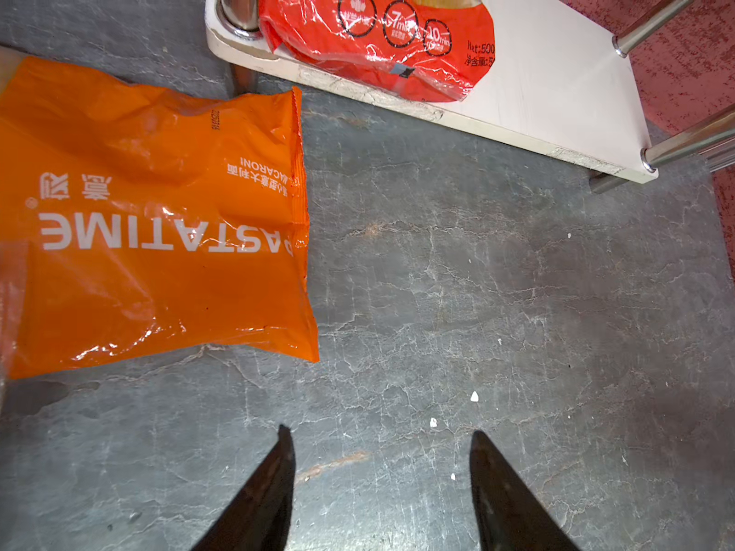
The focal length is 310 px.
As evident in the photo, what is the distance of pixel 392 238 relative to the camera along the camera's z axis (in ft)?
0.920

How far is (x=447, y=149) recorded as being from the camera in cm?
33.0

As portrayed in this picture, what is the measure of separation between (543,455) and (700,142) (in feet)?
1.180

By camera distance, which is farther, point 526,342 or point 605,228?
point 605,228

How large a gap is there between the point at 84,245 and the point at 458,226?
0.917 ft

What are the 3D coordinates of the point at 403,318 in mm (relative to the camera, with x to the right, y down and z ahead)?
(32, 35, 268)

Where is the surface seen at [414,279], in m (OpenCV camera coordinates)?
(0.043, 0.004, 0.280)

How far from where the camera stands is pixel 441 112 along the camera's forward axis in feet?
0.821

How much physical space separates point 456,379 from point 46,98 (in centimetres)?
31.7

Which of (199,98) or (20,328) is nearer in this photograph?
(20,328)

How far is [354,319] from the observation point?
0.823 ft

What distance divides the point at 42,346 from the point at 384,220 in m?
0.223

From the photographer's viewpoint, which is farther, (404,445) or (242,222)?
(404,445)

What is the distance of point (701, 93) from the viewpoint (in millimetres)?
511

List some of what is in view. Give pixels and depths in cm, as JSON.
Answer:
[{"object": "orange PASTATIME macaroni bag", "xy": [155, 214], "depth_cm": 16.2}]

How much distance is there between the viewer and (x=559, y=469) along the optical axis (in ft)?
0.978

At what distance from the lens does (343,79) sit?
217 mm

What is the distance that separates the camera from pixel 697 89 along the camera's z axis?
1.663 feet
